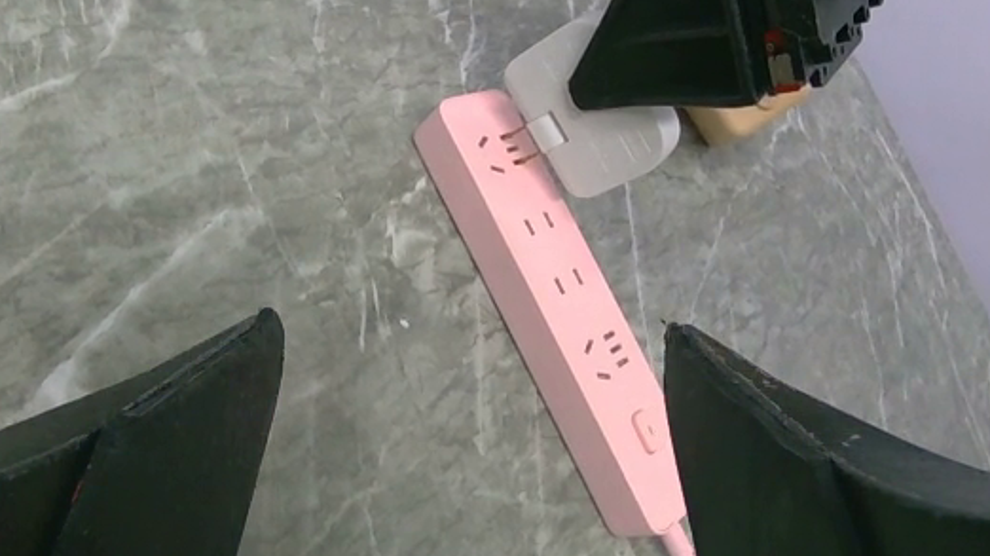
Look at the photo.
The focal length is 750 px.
**is the long pale-pink plastic power strip less than 20 mm across
(yes/no)**
no

**Tell me whether the long pale-pink plastic power strip needs to go down or up in the image to reach the plug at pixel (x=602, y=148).**
up

